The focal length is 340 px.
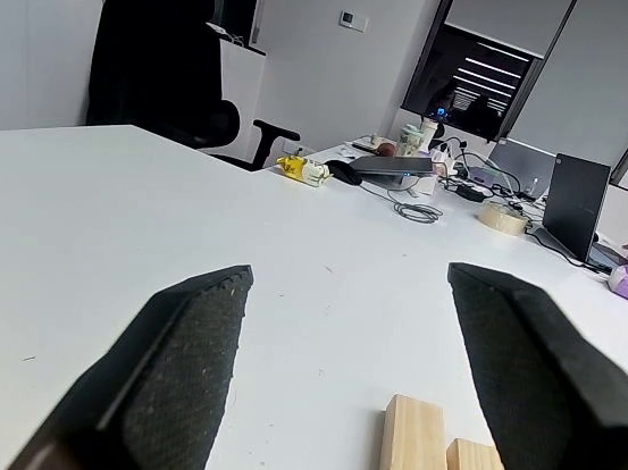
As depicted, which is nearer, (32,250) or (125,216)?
(32,250)

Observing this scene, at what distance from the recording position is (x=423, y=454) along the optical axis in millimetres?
187

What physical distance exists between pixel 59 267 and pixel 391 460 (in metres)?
0.267

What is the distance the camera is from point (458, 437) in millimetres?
226

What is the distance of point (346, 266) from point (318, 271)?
0.047m

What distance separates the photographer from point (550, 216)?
40.59 inches

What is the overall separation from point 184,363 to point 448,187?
120.5 cm

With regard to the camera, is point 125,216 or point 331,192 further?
point 331,192

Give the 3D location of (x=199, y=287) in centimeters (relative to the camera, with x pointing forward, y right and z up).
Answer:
(7.6, -2.5, -1.1)

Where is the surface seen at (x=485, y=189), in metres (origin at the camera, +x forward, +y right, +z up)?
(1.326, 0.679, 0.182)

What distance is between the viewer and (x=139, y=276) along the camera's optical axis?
0.288m

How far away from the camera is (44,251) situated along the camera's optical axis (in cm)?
28.5

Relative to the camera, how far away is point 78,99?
127.6 centimetres

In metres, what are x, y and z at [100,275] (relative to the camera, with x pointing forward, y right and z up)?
(0.277, -0.162, -0.031)

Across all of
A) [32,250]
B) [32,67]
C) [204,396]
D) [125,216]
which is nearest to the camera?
[204,396]

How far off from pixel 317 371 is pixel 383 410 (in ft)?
0.172

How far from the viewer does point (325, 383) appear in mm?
238

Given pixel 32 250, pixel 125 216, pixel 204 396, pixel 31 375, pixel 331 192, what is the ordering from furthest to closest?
pixel 331 192
pixel 125 216
pixel 32 250
pixel 31 375
pixel 204 396

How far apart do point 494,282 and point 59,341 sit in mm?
241

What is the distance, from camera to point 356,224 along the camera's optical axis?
0.564 meters

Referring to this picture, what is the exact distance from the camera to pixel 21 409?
172 mm

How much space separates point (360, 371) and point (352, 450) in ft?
0.214

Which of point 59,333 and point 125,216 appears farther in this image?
point 125,216
